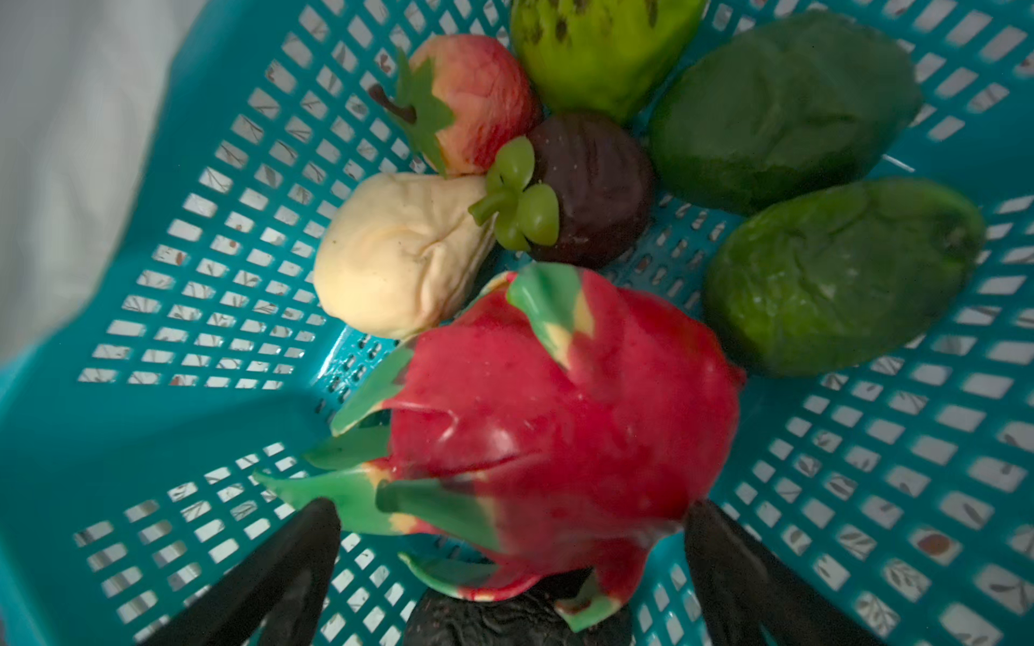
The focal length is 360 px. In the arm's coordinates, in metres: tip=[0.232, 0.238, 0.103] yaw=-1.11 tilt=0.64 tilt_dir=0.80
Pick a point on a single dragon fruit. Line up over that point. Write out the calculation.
Single dragon fruit: pixel (559, 414)
Going straight down, the gripper lands at: (514, 524)
Gap right in the picture: about 0.012 m
Gap up in the picture: about 0.027 m
Picture right, in the arm's axes = (cos(yaw), sin(yaw)) = (cos(-1.11), sin(-1.11)) = (0.445, -0.896)
Picture up, in the arm's axes = (-sin(yaw), cos(yaw)) = (0.896, 0.445)
Move = gap right * picture right + gap up * picture up = 0.012 * (0.445, -0.896) + 0.027 * (0.896, 0.445) = (0.030, 0.001) m
Target = tip + move = (0.232, 0.238) + (0.030, 0.001) = (0.262, 0.239) m
Distance to move = sqrt(0.030^2 + 0.001^2) = 0.030 m
Lined up already (within 0.02 m)? 0.030 >= 0.02, so no
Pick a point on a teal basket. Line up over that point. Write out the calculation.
Teal basket: pixel (168, 290)
Going straight down, the gripper lands at: (514, 524)
Gap right in the picture: about -0.154 m
Gap up in the picture: about 0.067 m
Picture right, in the arm's axes = (cos(yaw), sin(yaw)) = (cos(-1.11), sin(-1.11)) = (0.445, -0.896)
Picture up, in the arm's axes = (-sin(yaw), cos(yaw)) = (0.896, 0.445)
Move = gap right * picture right + gap up * picture up = -0.154 * (0.445, -0.896) + 0.067 * (0.896, 0.445) = (-0.008, 0.168) m
Target = tip + move = (0.232, 0.238) + (-0.008, 0.168) = (0.224, 0.406) m
Distance to move = sqrt((-0.008)^2 + 0.168^2) = 0.168 m
Lined up already (within 0.02 m)? 0.168 >= 0.02, so no
